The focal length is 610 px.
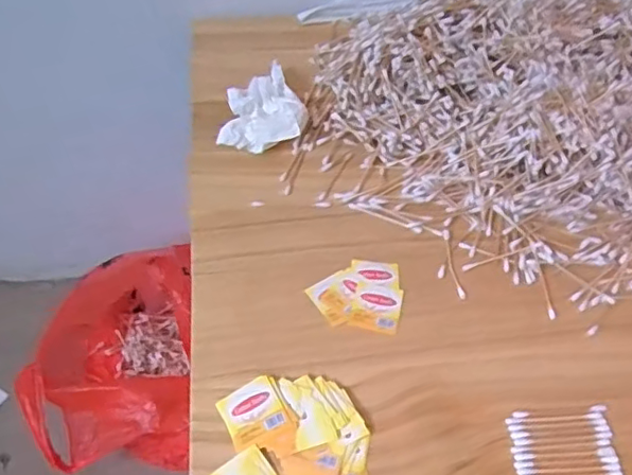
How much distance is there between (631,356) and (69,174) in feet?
3.738

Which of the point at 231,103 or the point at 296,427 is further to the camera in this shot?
the point at 231,103

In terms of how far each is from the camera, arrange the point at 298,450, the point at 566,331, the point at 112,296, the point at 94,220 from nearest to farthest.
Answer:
the point at 298,450 < the point at 566,331 < the point at 112,296 < the point at 94,220

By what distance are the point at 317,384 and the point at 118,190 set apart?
3.301ft

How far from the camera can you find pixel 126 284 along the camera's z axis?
0.927 m

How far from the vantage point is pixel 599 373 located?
463mm

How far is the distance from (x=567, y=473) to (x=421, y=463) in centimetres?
9.9

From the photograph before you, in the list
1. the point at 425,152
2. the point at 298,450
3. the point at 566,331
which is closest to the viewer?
the point at 298,450

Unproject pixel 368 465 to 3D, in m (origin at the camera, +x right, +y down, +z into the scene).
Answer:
(0.036, 0.156, 0.414)

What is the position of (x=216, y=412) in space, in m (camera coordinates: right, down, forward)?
(-0.071, 0.126, 0.437)

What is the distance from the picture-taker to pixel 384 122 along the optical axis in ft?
2.026

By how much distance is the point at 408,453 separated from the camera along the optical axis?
422 millimetres

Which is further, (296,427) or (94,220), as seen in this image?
(94,220)

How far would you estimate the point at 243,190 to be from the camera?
22.34 inches

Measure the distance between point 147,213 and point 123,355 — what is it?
0.509m

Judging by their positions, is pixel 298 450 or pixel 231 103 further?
pixel 231 103

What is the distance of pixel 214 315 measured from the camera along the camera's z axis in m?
0.482

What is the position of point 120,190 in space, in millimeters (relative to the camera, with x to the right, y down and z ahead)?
(-430, -104, 1331)

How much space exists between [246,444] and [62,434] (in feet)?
1.748

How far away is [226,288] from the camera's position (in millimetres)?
498

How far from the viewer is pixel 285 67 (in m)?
0.700

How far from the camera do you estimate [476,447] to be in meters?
0.424

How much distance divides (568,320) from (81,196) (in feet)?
3.515
